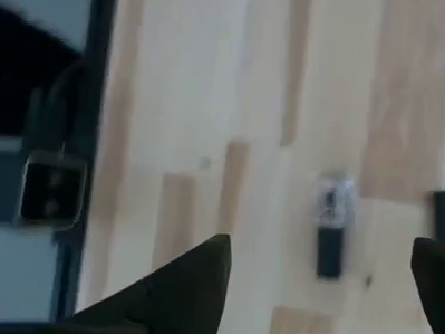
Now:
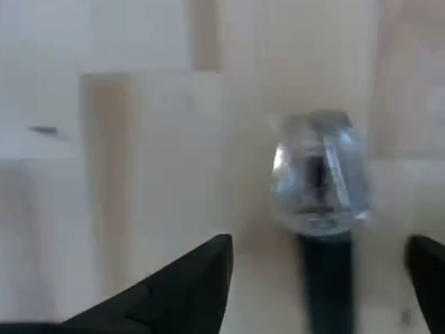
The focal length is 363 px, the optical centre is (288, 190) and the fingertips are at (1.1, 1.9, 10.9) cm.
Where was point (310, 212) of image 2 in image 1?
[324, 216]
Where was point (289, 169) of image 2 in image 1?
[318, 196]
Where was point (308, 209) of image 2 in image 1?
[323, 214]
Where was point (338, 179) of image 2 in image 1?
[340, 202]
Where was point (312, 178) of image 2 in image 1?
[327, 200]
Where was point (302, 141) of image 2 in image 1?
[325, 185]
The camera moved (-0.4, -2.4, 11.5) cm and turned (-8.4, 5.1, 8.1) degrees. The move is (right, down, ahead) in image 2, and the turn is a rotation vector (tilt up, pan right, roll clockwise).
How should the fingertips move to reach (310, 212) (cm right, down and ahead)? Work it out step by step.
Same point in image 1: (324, 216)
Lens distortion: small
Corrected for the turn = (324, 216) rotated by (8.4, -5.1, -8.1) degrees = (291, 160)
Shift in y = 160 - 212 = -52 px
Pixels from centre = 160 - 190 = -30 px
Depth = (focal length * move down - pixels from centre * move ahead) / shift = (363 * (-2.4) - (-30) * 11.5) / (-52) = (-871.2 - (-345)) / (-52) = -526.2 / (-52) = 10.1 cm
Right of the camera = (x - centre x) * depth / focal length = (310 - 288) * 10.1 / 363 = 0.6 cm
Down from the camera = (y - centre y) * depth / focal length = (212 - 190) * 10.1 / 363 = 0.6 cm
Offset = (right, down, depth) - fingertips = (0.6, 0.6, 10.1) - (1.1, 1.9, 10.9) = (-0.5, -1.3, -0.8) cm
Would closing now pinch that exact spot? maybe
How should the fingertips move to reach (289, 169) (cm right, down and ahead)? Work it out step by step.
Same point in image 1: (318, 196)
Lens distortion: small
Corrected for the turn = (318, 196) rotated by (8.4, -5.1, -8.1) degrees = (283, 141)
Shift in y = 141 - 169 = -28 px
Pixels from centre = 141 - 190 = -49 px
Depth = (focal length * move down - pixels from centre * move ahead) / shift = (363 * (-2.4) - (-49) * 11.5) / (-28) = (-871.2 - (-563.5)) / (-28) = -307.7 / (-28) = 11.0 cm
Right of the camera = (x - centre x) * depth / focal length = (289 - 288) * 11.0 / 363 = 0.0 cm
Down from the camera = (y - centre y) * depth / focal length = (169 - 190) * 11.0 / 363 = -0.6 cm
Offset = (right, down, depth) - fingertips = (0.0, -0.6, 11.0) - (1.1, 1.9, 10.9) = (-1.1, -2.5, 0.1) cm
Would closing now pinch that exact spot? no
